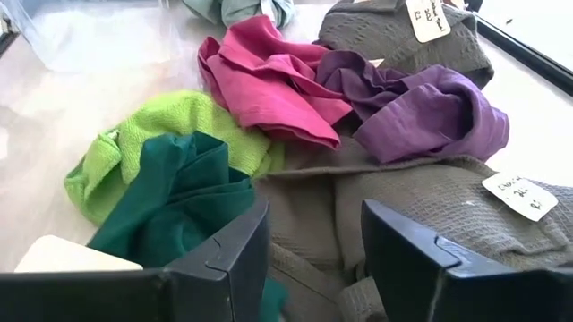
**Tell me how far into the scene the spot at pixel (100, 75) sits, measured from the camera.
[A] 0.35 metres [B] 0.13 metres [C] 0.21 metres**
[A]

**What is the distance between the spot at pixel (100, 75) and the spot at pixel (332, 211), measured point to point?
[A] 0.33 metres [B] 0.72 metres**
[A]

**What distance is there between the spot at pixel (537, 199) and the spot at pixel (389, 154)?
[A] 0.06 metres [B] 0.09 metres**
[B]

